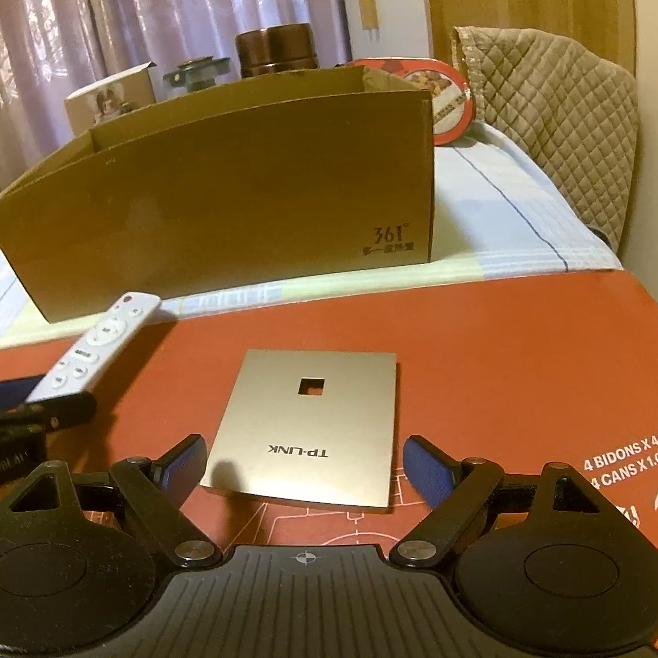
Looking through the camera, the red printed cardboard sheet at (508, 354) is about 19.6cm away.
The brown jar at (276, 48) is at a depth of 37.2cm.
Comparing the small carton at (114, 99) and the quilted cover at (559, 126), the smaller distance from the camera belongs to the small carton.
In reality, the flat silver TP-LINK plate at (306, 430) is 8.5cm wide.
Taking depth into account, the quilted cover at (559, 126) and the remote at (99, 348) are 73.0cm apart.
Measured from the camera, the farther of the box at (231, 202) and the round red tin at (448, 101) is the round red tin.
